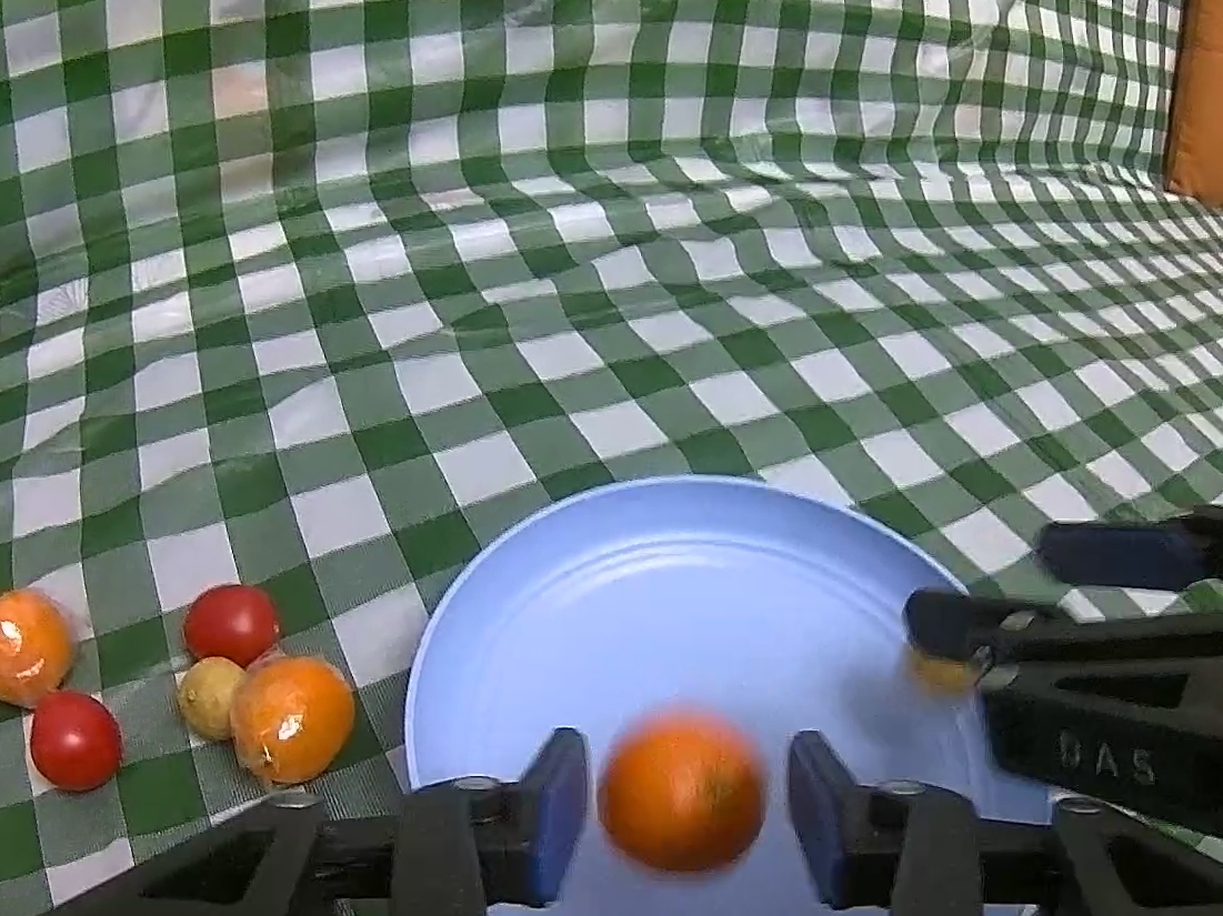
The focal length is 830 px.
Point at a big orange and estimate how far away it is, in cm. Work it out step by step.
Position in the image: (679, 788)
Edges: (681, 707), (681, 874)
Apparent size = 874 - 707 = 167 px
True size ≈ 3.2 cm
Depth = focal length * true size / apparent size = 830 * 3.2 / 167 = 15.9 cm
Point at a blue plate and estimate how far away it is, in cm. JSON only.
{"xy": [671, 586], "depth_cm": 29.5}
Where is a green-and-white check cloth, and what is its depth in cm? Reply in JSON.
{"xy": [715, 342], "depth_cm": 41.1}
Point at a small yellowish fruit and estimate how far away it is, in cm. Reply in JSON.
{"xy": [210, 697], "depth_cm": 22.1}
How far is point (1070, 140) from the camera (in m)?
0.76
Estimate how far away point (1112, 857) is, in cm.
8.1
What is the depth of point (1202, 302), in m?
0.63
